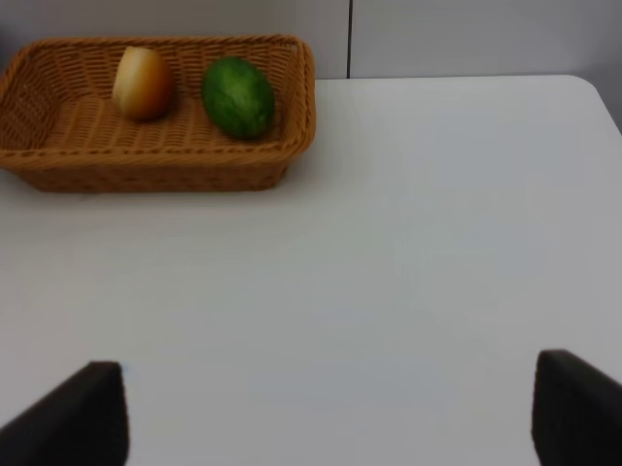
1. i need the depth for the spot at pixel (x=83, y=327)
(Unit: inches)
Somewhere near 17.6 in.
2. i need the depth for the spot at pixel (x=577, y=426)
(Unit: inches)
Somewhere near 4.0 in.
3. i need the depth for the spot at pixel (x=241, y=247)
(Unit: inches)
Somewhere near 19.8 in.
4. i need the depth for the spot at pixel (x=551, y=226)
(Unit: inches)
Somewhere near 20.3 in.
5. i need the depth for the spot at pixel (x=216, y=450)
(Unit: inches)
Somewhere near 14.9 in.
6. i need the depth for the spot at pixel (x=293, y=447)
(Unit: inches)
Somewhere near 14.9 in.
